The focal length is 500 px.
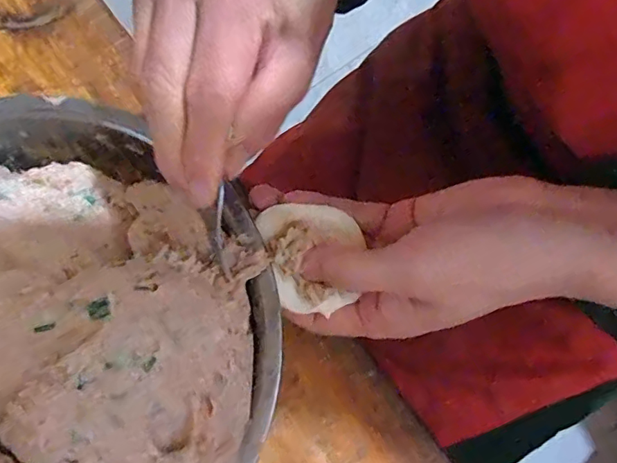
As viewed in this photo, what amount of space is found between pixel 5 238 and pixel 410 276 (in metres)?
0.179

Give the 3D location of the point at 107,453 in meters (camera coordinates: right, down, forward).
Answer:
(-0.076, 0.084, 0.187)

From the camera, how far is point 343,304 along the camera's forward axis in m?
0.253

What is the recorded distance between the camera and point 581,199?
0.231 m

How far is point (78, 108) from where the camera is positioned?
272 millimetres

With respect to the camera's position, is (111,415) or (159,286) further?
(159,286)

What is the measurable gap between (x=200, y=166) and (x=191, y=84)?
3.2 cm

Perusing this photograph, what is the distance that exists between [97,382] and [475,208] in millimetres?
179

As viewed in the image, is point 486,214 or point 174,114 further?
point 486,214

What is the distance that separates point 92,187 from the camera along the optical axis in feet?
0.870

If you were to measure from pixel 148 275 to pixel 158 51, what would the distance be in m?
0.093

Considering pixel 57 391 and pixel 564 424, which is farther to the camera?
pixel 564 424

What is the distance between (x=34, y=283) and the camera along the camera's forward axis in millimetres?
210

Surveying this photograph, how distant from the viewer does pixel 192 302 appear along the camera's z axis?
0.218m

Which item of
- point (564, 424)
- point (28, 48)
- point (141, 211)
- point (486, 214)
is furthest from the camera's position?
point (564, 424)

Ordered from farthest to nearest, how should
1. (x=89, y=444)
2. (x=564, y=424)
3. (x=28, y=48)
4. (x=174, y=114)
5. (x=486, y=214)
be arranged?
1. (x=564, y=424)
2. (x=28, y=48)
3. (x=486, y=214)
4. (x=174, y=114)
5. (x=89, y=444)

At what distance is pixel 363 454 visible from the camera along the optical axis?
0.973 feet

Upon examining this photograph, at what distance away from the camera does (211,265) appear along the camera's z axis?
0.239m

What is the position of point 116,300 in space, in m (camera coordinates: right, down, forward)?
(-0.079, 0.029, 0.207)

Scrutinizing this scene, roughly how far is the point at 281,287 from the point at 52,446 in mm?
120

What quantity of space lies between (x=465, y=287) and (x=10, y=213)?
212 mm

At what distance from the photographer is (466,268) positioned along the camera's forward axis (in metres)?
0.216

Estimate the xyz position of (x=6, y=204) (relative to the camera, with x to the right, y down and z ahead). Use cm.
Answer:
(-14.3, -1.2, 24.1)
